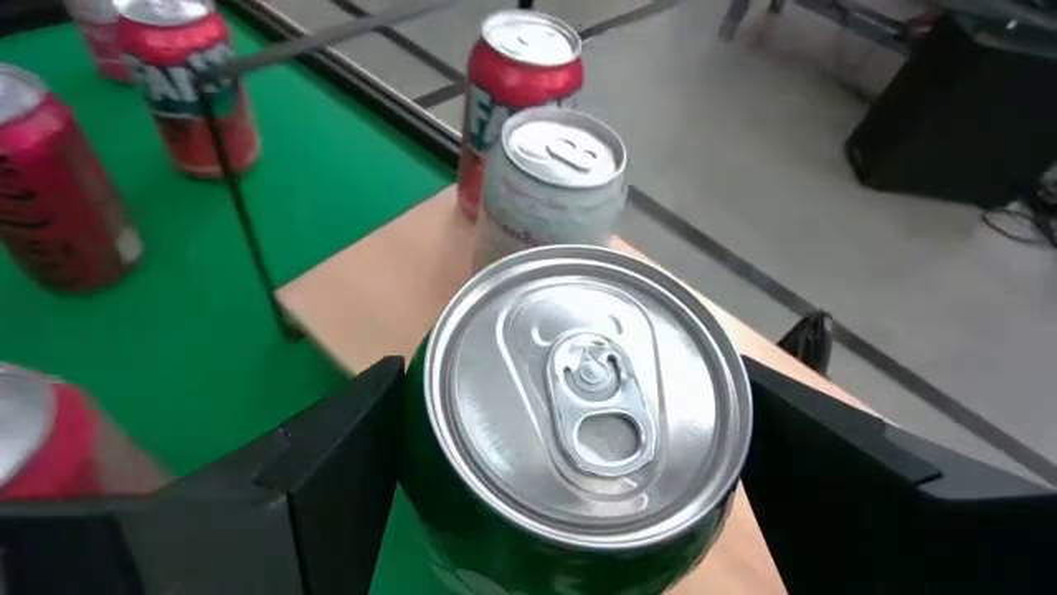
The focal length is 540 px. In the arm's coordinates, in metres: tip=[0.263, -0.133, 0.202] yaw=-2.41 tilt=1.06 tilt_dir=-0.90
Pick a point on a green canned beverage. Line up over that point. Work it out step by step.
Green canned beverage: at (577, 397)
Spot straight below the gripper: (578, 383)
Offset right in the picture ≈ -0.004 m
Offset up in the picture ≈ -0.015 m
Picture right, in the arm's axes = (cos(yaw), sin(yaw)) = (cos(-2.41), sin(-2.41)) = (-0.744, -0.668)
Picture up, in the arm's axes = (-sin(yaw), cos(yaw)) = (0.668, -0.744)
Move = offset right × picture right + offset up × picture up = -0.004 × (-0.744, -0.668) + (-0.015) × (0.668, -0.744) = (-0.007, 0.014) m
Goal = tip + move = (0.263, -0.133) + (-0.007, 0.014) = (0.256, -0.119) m
Length of the move = √((-0.007)² + 0.014²) = 0.016 m
Already lined up (within 0.02 m)? 0.016 < 0.02, so yes
